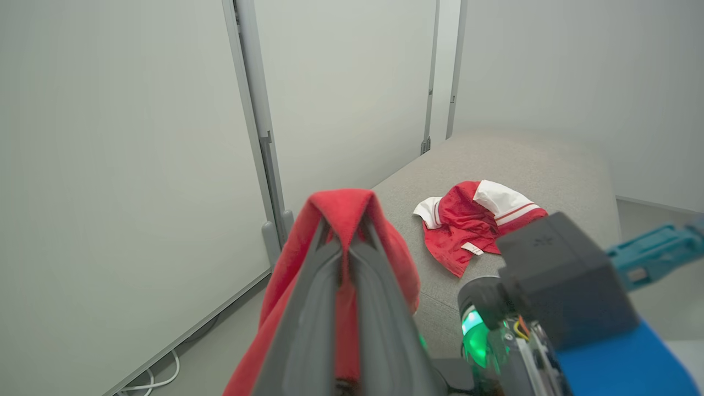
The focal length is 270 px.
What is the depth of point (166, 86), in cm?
51.1
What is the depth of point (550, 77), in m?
1.158
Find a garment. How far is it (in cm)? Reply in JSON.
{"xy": [482, 210], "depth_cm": 49.0}
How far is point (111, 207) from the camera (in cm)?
48.3
